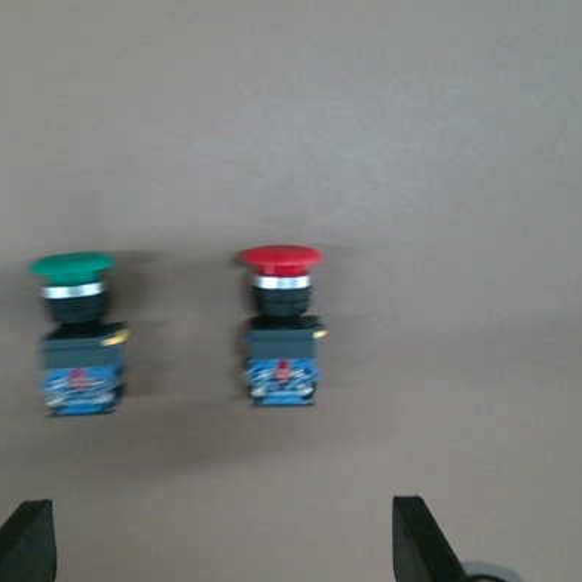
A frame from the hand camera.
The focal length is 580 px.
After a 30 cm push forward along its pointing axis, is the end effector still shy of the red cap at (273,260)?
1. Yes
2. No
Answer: 2.
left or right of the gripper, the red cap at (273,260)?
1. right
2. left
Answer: 1.
